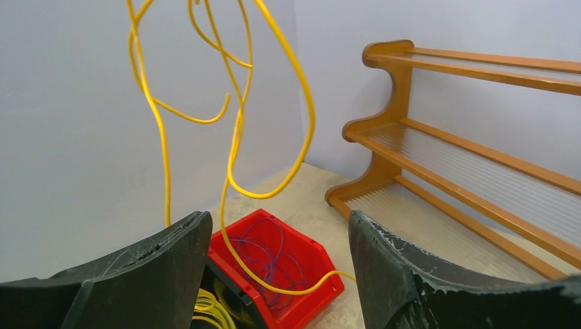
Query: Looking at this photo, would you say the surface at x=249, y=190 is nearer to the camera than the red bin at x=311, y=257? Write 1 for yes and 0 for no.
Result: 0
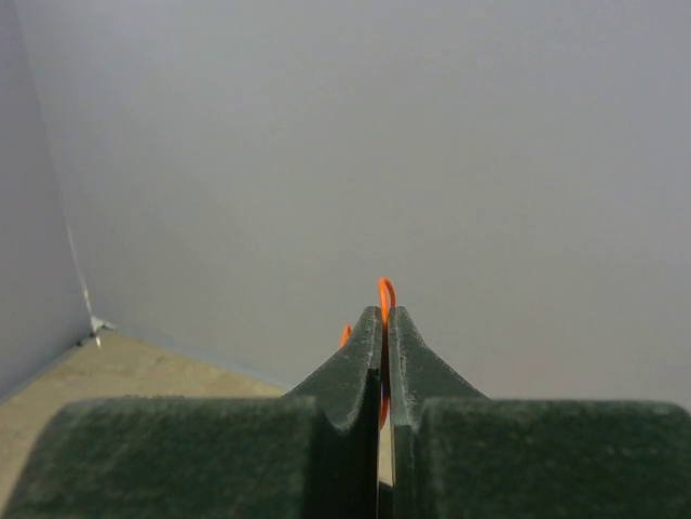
Query: Looking at this photo, would you say the grey wall at x=571, y=162 is nearer to the camera than the surface at x=120, y=215? Write 1 for yes and 0 for no.
Result: 1
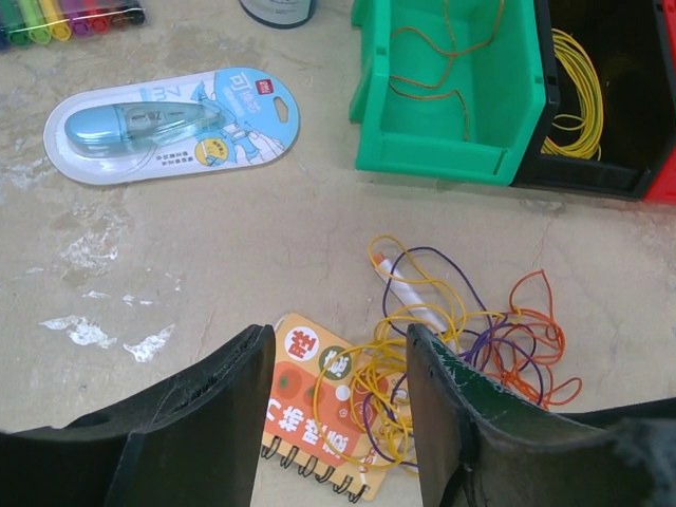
Query: Looking at this photo, would you say the surface at x=243, y=426 is nearer to the camera than the correction-tape pack at x=172, y=121? Write 1 for yes and 0 for no.
Result: 1
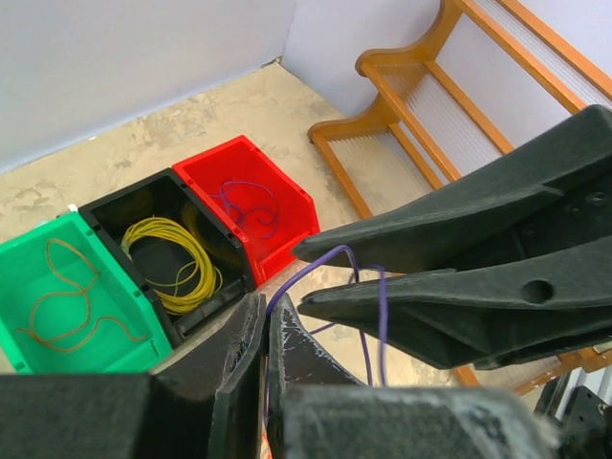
Query: Looking at this photo, would you say the surface at x=513, y=91 is nearer to the camera than the surface at x=588, y=225? Write 1 for yes and 0 for no.
Result: 0
